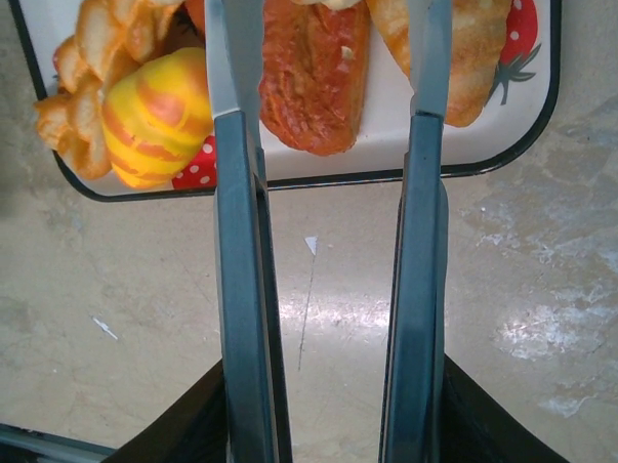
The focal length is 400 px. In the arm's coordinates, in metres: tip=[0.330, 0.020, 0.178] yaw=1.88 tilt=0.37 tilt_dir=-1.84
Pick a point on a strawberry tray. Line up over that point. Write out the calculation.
Strawberry tray: pixel (384, 154)
Spot straight below the gripper: (334, 368)
Offset right in the picture ≈ -0.023 m (measured in the arm's xy plane; from this camera angle, the point appears right of the landing spot)
Offset up in the picture ≈ 0.036 m
Picture right, in the arm's axes = (cos(yaw), sin(yaw)) = (cos(1.88), sin(1.88)) = (-0.304, 0.953)
Picture up, in the arm's axes = (-sin(yaw), cos(yaw)) = (-0.953, -0.304)
Move = offset right · picture right + offset up · picture up = -0.023 · (-0.304, 0.953) + 0.036 · (-0.953, -0.304) = (-0.027, -0.033) m
Goal = tip + move = (0.330, 0.020) + (-0.027, -0.033) = (0.303, -0.013) m
Distance to move = √((-0.027)² + (-0.033)²) = 0.043 m
Lined up before moving (within 0.02 m)? 0.043 ≥ 0.02, so no
